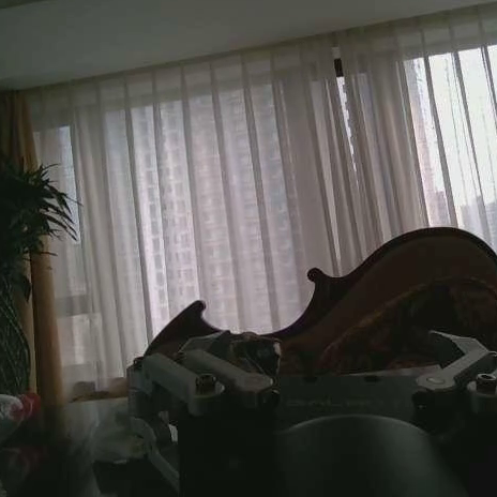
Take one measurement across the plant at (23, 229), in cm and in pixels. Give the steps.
Real span: about 59.4 cm
Edges: (23, 168), (23, 292)
Span in the image = 292 - 168 = 124 px
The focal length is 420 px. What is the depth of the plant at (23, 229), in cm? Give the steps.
Distance = focal length * real span / span in the image = 420 * 59.4 / 124 = 201.2 cm
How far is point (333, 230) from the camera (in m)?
2.406
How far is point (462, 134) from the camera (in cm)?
238.9
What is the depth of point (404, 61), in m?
2.454
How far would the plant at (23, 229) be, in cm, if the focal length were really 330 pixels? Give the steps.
Distance = focal length * real span / span in the image = 330 * 59.4 / 124 = 158.1 cm
